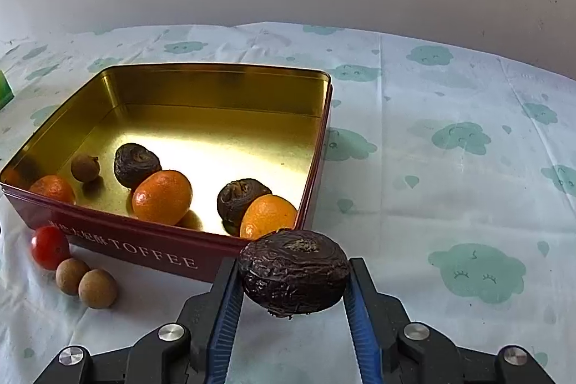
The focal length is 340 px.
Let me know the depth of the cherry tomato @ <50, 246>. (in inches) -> 7
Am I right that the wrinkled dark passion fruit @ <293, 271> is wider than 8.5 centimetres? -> No
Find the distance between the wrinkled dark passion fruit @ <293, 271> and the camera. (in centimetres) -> 10
